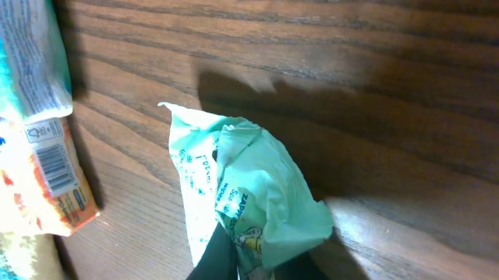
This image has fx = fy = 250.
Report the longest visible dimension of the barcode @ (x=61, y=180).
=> I'd put the barcode @ (x=61, y=180) at 3cm.
